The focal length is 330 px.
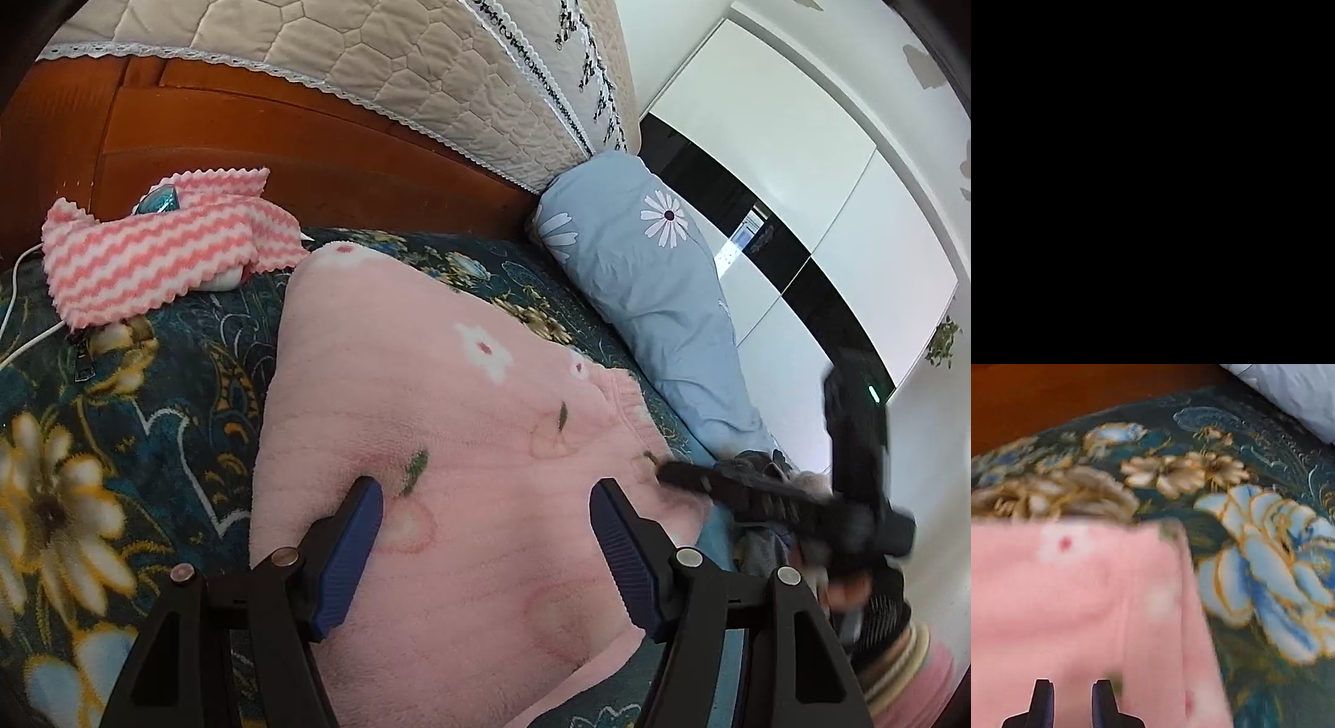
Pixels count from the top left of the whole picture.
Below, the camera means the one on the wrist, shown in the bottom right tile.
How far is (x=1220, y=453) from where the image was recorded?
39.8 centimetres

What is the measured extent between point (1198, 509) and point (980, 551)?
0.691 ft

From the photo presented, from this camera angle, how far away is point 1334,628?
23.1 centimetres

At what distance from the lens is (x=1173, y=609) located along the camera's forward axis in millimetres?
140

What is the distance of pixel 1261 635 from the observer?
221 millimetres

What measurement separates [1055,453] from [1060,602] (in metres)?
0.281

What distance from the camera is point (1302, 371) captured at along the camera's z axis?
0.428m

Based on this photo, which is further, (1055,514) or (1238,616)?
(1055,514)

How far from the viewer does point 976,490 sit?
1.052 feet

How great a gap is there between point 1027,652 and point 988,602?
33 millimetres

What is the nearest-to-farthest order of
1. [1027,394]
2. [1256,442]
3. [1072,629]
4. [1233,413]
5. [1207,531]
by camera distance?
[1072,629] → [1207,531] → [1027,394] → [1256,442] → [1233,413]

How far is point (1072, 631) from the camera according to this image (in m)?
0.142

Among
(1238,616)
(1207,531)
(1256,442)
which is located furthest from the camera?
(1256,442)

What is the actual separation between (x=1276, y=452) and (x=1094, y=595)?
38.1cm

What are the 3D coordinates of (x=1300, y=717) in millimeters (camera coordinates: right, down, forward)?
(105, 103, 178)

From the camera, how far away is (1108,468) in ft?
1.165

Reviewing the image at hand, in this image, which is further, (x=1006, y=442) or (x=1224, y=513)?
(x=1006, y=442)

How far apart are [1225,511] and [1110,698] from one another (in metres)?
0.249

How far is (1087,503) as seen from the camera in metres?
0.309

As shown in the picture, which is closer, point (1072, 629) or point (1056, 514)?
point (1072, 629)

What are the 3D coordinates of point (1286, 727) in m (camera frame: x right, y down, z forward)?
(0.093, 0.107, 0.173)

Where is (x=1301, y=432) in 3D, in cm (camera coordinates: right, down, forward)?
(26.5, -20.0, 50.0)

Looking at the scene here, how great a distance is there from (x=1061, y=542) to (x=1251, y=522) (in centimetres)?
20.3
